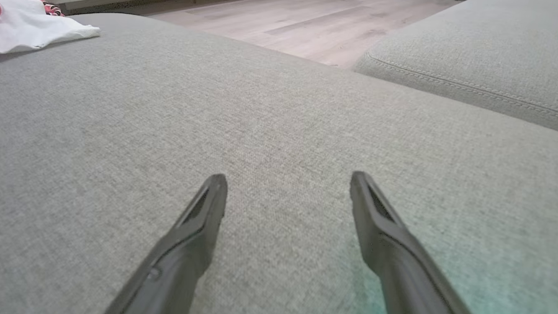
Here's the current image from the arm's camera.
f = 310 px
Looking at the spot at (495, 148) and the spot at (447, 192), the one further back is the spot at (495, 148).
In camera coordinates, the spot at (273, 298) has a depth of 88 millimetres.
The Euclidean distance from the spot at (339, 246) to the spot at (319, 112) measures 99 millimetres.
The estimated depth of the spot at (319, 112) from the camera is 183 millimetres.
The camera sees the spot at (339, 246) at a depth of 103 millimetres.
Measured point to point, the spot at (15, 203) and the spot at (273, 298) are 109 millimetres apart.
